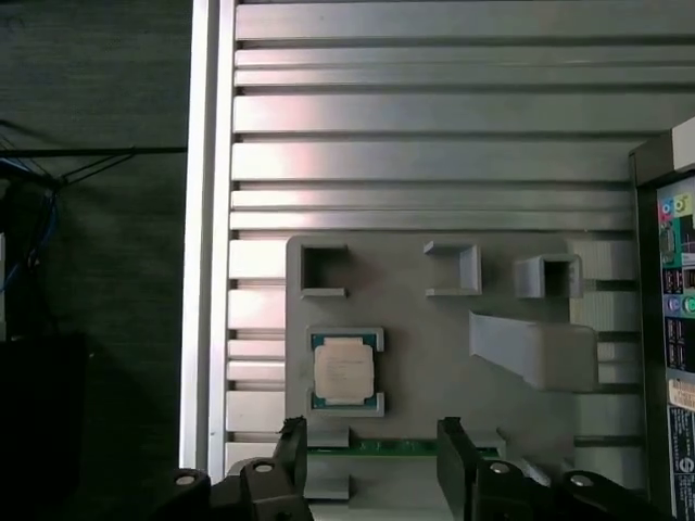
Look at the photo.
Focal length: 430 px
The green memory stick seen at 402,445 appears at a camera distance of 0.315 meters.
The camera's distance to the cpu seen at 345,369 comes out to 0.315 meters.
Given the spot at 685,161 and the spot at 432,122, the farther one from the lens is the spot at 432,122.
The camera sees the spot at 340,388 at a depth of 0.314 meters.
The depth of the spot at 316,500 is 0.304 meters.
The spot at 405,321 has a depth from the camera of 0.332 meters.
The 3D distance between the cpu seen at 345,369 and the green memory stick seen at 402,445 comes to 0.070 meters.
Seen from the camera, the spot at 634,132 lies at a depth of 0.342 meters.
